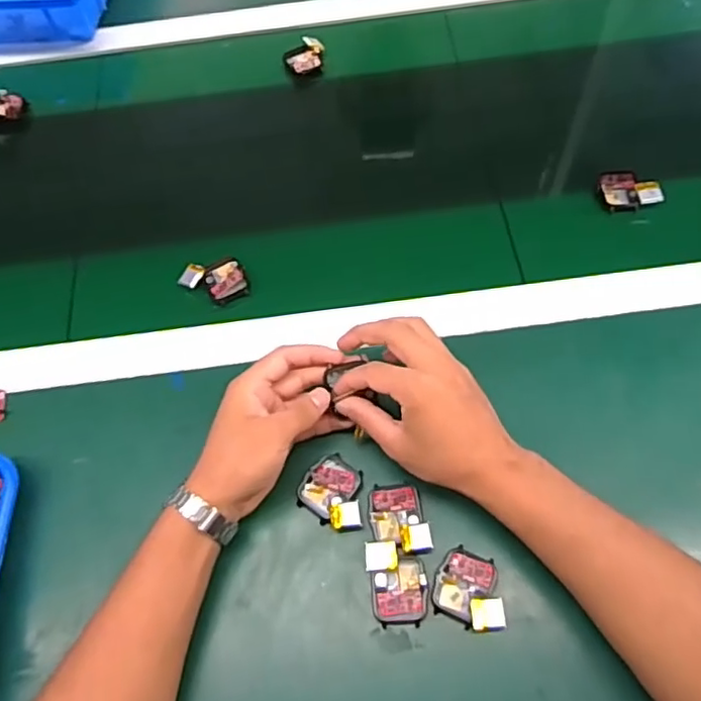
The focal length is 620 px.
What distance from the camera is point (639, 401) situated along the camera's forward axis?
1.616ft

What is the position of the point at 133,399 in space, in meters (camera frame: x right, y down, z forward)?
(-0.183, 0.041, 0.519)

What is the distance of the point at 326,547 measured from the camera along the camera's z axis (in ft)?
1.475

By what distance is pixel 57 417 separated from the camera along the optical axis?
1.679 ft

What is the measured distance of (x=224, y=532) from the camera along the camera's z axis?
0.418 meters

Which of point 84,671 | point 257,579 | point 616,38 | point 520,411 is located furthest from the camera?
point 616,38

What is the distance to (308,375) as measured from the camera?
456mm

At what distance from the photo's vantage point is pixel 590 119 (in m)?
0.858

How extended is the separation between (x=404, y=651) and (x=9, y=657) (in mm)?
272

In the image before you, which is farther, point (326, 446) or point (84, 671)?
point (326, 446)

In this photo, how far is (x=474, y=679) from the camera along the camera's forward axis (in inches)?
16.11

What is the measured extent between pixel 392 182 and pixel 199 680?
3.596ft

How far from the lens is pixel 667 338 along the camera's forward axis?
19.80 inches

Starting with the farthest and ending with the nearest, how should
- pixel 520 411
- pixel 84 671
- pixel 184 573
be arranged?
1. pixel 520 411
2. pixel 184 573
3. pixel 84 671

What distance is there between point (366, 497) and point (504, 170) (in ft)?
3.177

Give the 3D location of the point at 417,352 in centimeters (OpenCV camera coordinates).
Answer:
(4.6, 0.1, 41.9)

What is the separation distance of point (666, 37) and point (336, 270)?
461mm

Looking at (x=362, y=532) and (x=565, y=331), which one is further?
(x=565, y=331)

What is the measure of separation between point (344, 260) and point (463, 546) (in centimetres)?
31.9

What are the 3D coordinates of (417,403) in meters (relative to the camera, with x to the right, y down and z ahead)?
(0.044, 0.035, 0.402)

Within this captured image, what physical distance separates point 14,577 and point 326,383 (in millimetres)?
261

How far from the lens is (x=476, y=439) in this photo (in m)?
0.401

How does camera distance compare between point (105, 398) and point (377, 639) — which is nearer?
point (377, 639)
